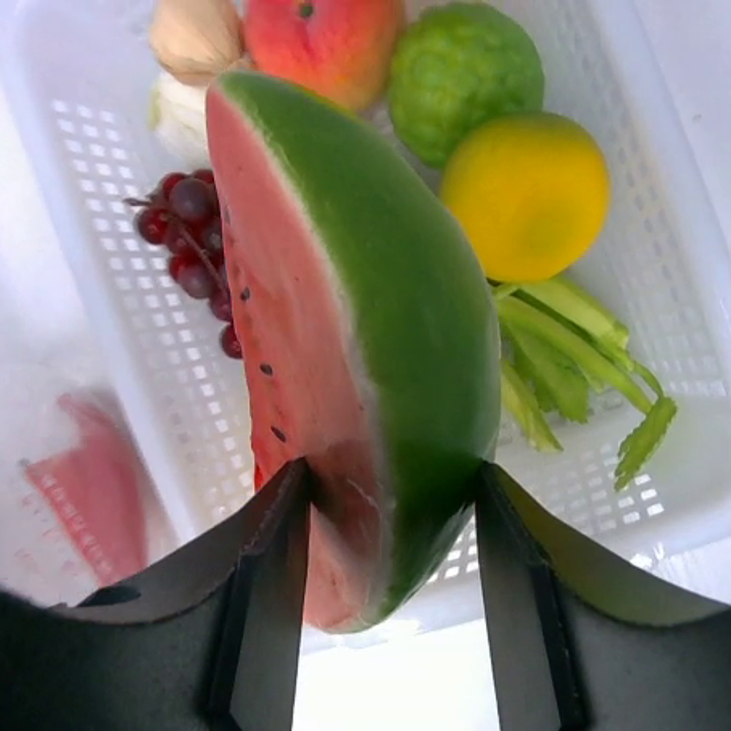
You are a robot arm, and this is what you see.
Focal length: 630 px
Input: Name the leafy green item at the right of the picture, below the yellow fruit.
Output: Celery stalks
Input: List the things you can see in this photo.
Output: A watermelon wedge held by a dark gripper, a white basket, dark red grapes, celery, a yellow fruit, a bumpy green fruit, a red-orange fruit, a tan and a whitish item at the top left, and a reddish object outside the basket.
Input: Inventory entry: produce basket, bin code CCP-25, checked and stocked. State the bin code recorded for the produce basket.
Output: The bin code recorded for the produce basket is CCP-25.
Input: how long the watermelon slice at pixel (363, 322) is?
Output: It measures roughly 104 mm.
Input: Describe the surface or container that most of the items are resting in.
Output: Most of the items are in a white perforated plastic basket on a white surface.
